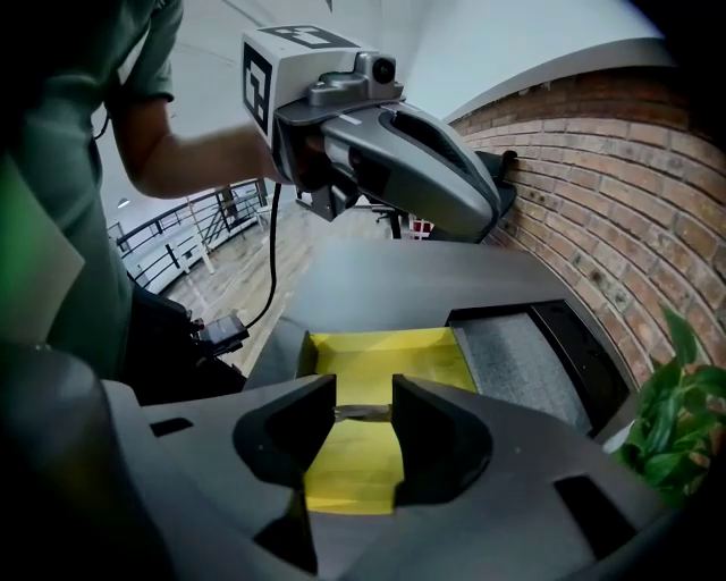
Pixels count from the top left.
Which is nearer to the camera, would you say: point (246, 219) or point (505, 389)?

The nearer one is point (505, 389).

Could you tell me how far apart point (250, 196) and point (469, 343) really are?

~4603 millimetres

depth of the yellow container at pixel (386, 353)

It's about 244 millimetres away.

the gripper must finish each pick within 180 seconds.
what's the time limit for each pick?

180 seconds

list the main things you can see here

gripper jaws, yellow box, black-framed grey tray, handheld device, person, plant, brick wall

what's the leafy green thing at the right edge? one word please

plant

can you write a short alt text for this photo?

a wide-angle view from a gripper over a grey table, with a person holding another gripper device beside a brick wall.

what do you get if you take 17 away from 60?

60 minus 17 is 43.

